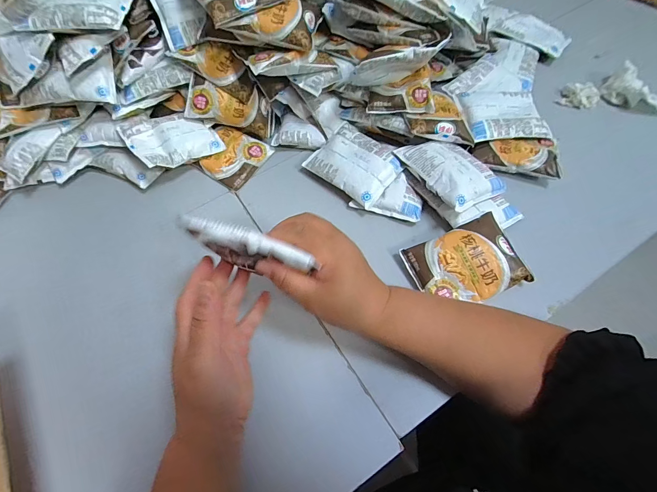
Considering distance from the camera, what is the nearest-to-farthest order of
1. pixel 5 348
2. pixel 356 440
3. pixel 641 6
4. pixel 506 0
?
pixel 356 440 → pixel 5 348 → pixel 641 6 → pixel 506 0

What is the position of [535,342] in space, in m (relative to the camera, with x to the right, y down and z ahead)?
(0.189, 0.088, 0.302)

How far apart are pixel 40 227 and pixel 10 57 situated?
22.7cm

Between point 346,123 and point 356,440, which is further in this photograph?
point 346,123

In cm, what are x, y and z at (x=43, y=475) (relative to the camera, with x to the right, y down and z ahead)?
(-28.7, 23.1, 33.3)

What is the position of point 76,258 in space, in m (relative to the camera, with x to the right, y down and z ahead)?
(-0.352, 0.017, 0.461)

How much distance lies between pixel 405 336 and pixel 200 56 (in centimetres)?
47.5

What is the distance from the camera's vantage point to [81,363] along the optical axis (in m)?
0.395

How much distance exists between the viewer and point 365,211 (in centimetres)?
46.5

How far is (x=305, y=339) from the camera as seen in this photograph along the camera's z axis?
15.26 inches

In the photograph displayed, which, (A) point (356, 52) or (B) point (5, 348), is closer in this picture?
(B) point (5, 348)

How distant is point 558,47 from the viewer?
0.608 meters

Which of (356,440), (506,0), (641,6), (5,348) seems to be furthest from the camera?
(506,0)

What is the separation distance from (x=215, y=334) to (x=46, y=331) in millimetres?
299

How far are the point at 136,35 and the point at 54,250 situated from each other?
1.082ft

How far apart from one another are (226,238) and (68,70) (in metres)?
0.366

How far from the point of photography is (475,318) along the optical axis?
317mm

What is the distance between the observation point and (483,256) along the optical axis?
39.0 cm

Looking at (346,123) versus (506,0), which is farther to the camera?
(506,0)

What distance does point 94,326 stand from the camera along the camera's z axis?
16.49 inches

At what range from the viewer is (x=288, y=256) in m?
0.283

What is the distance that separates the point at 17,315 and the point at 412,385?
489mm

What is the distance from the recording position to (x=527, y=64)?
57.4 cm
